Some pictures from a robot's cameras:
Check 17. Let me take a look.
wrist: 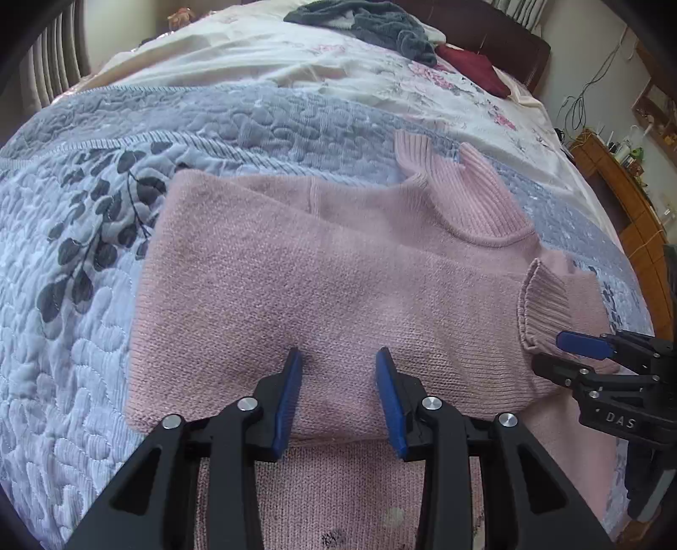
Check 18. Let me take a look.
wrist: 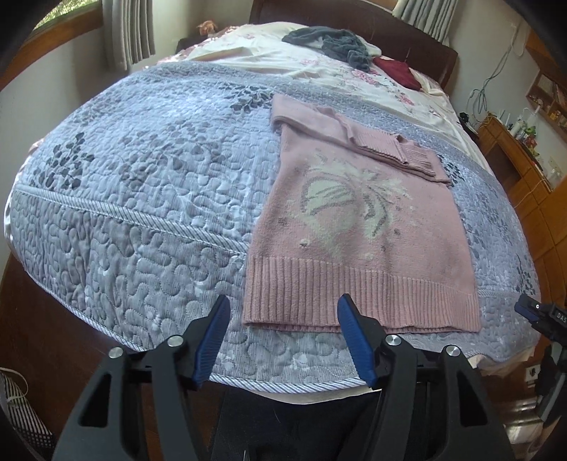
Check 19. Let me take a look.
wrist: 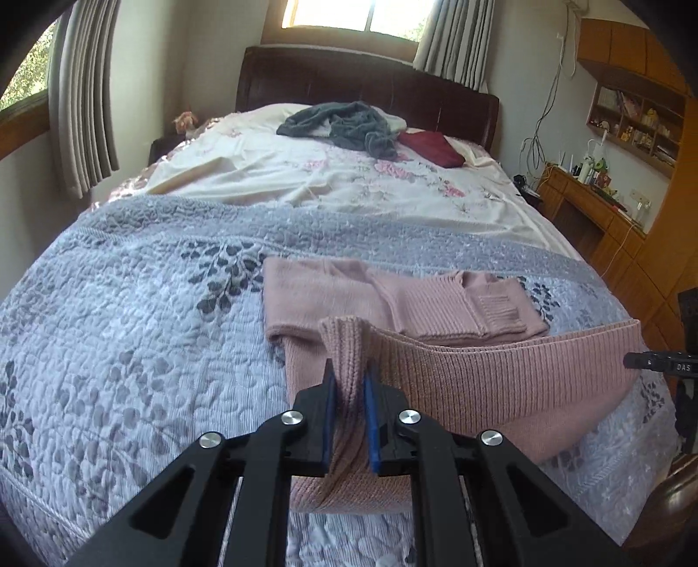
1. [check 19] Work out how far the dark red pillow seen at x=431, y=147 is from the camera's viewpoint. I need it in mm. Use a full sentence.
The dark red pillow seen at x=431, y=147 is at a depth of 1169 mm.
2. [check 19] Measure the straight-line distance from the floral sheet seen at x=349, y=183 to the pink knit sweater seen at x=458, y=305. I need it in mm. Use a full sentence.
The floral sheet seen at x=349, y=183 and the pink knit sweater seen at x=458, y=305 are 530 mm apart.
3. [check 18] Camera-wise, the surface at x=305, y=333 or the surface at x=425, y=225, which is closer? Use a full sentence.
Of the surface at x=425, y=225 and the surface at x=305, y=333, the one nearer the lens is the surface at x=305, y=333.
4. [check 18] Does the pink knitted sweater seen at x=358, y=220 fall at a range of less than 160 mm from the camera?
no
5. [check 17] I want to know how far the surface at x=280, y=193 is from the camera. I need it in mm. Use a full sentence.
The camera's distance to the surface at x=280, y=193 comes out to 176 mm.
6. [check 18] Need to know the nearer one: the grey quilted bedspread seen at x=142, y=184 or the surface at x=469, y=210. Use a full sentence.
Of the two, the grey quilted bedspread seen at x=142, y=184 and the surface at x=469, y=210, the one nearest the camera is the grey quilted bedspread seen at x=142, y=184.
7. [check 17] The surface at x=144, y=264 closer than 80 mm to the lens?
no
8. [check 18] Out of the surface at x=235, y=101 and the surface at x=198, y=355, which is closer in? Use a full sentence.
Weighing the surface at x=235, y=101 against the surface at x=198, y=355 for camera distance, the nearer is the surface at x=198, y=355.
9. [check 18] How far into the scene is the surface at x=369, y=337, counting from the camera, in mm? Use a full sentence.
Looking through the camera, the surface at x=369, y=337 is about 80 mm away.
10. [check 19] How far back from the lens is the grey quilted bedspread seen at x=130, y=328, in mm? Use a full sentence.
The grey quilted bedspread seen at x=130, y=328 appears at a camera distance of 262 mm.
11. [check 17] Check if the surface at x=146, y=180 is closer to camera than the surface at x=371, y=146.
yes
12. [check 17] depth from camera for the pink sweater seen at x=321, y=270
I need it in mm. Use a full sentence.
The camera sees the pink sweater seen at x=321, y=270 at a depth of 143 mm.
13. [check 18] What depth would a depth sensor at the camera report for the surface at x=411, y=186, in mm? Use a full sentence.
The distance from the camera to the surface at x=411, y=186 is 406 mm.
